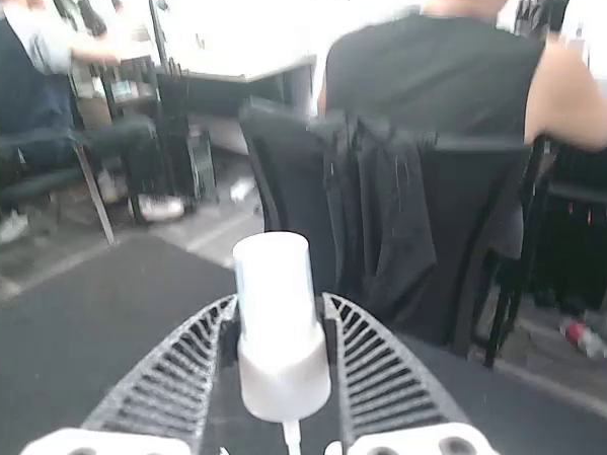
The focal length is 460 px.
(1) is the pale grey floor at (204, 223) nearer to camera compared to the dark garment at (391, 218)
Reply YES or NO.
Solution: NO
(2) How much farther than point (182, 270) is the black office chair at (281, 187) from the camera? (in mm) Digits only.
Solution: 112
(3) Can you see whether point (384, 106) or point (472, 398) is farther from the camera?
Solution: point (384, 106)
(4) What's the as-the-crow-flies distance from the pale grey floor at (204, 223) to point (244, 232)? (in mm) Digits only.
Solution: 206
